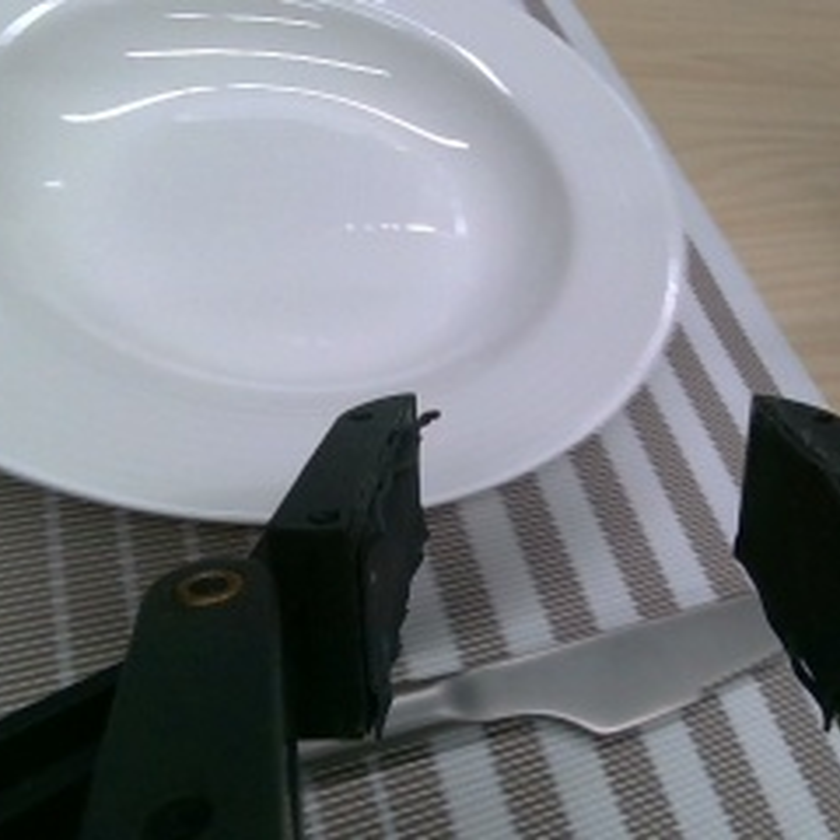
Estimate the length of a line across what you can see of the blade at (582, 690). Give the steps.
True size: about 1.9 cm
Edge pixels: (570, 645), (595, 733)
Apparent size = sqrt((595 - 570)^2 + (733 - 645)^2) = 91 px
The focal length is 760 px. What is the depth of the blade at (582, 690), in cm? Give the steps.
Distance = focal length * true size / apparent size = 760 * 1.9 / 91 = 15.9 cm
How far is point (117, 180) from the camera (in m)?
0.20
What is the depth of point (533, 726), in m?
0.16
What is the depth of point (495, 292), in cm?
21.2
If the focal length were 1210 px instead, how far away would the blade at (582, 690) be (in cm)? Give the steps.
Distance = focal length * true size / apparent size = 1210 * 1.9 / 91 = 25.3 cm
